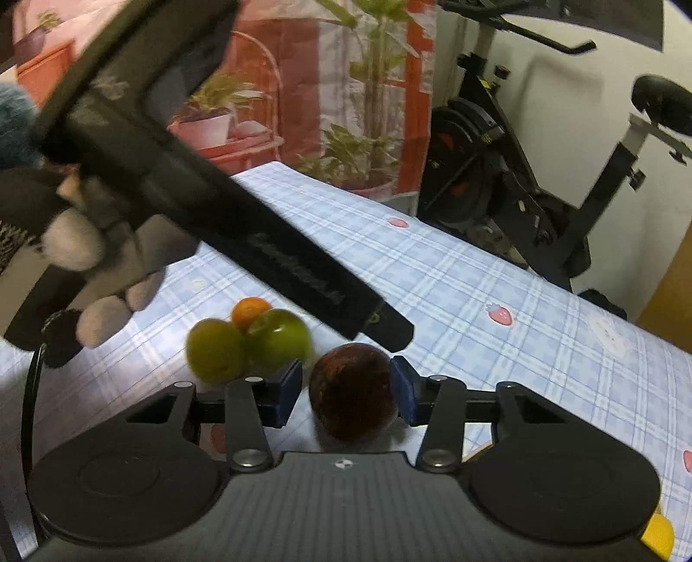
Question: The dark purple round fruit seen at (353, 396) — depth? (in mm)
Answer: Estimated at 133 millimetres.

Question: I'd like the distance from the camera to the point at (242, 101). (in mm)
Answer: The point at (242, 101) sits about 724 millimetres away.

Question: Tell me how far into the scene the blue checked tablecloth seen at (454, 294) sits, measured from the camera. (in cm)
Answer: The camera is 28.3 centimetres from the blue checked tablecloth seen at (454, 294).

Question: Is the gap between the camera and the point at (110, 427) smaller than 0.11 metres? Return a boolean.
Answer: True

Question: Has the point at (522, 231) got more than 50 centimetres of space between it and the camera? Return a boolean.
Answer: True

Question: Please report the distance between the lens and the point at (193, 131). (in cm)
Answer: It's 71.4 centimetres away.

